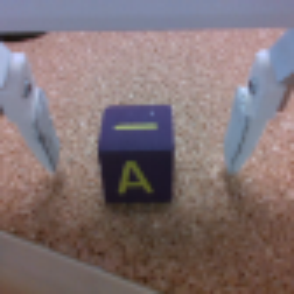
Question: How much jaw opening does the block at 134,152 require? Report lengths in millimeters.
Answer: 31 millimeters wide.

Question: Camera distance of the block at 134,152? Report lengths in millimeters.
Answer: Somewhere near 156 millimeters.

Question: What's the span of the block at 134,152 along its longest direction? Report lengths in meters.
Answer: 0.045 meters or so.

